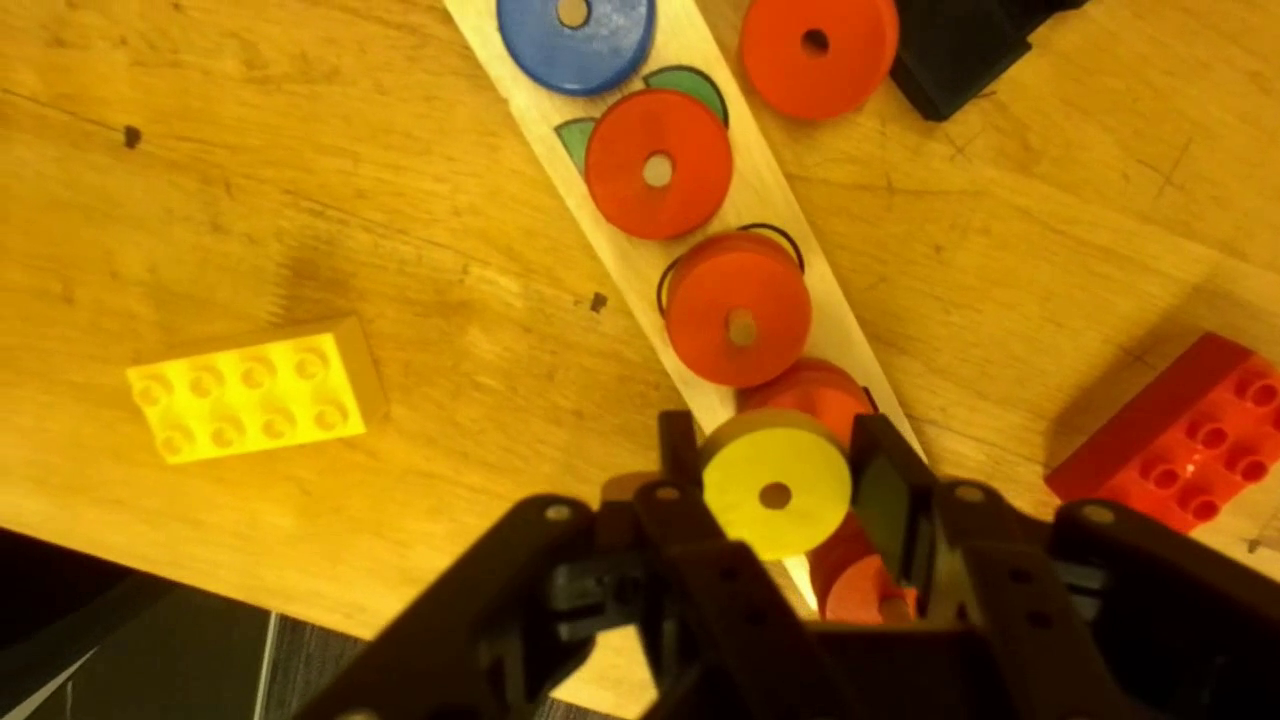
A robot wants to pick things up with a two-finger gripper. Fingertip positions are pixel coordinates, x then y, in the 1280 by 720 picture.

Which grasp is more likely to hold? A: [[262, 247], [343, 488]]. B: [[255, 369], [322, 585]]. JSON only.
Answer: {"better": "A", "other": "finger_hits_object"}

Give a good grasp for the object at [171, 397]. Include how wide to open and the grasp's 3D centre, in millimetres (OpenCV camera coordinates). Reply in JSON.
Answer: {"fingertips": [[240, 295], [303, 458]], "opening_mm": 55, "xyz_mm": [-114, 5, 225]}

